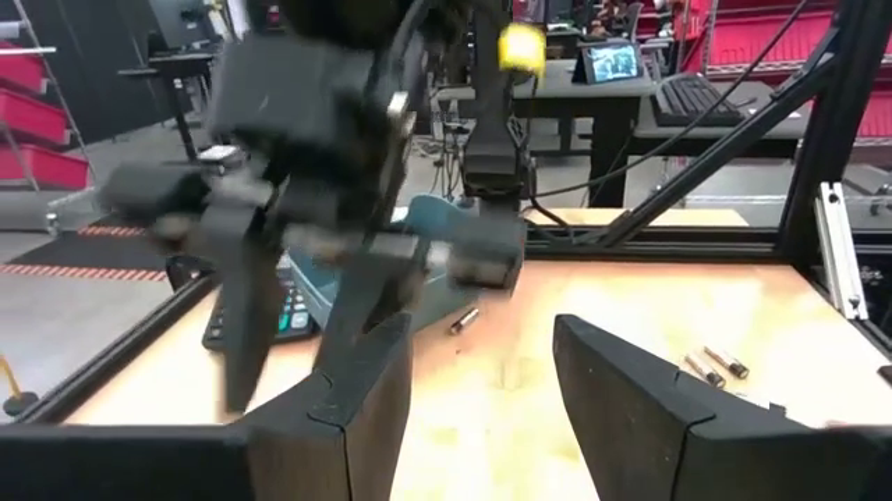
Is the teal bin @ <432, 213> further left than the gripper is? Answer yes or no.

yes

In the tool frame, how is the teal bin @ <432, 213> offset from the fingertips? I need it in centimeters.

3.2 centimeters left, 8.6 centimeters down, 43.9 centimeters forward

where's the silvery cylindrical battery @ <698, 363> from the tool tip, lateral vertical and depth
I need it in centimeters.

21.3 centimeters right, 17.4 centimeters down, 24.9 centimeters forward

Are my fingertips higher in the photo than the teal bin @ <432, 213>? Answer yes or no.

no

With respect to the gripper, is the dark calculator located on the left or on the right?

left

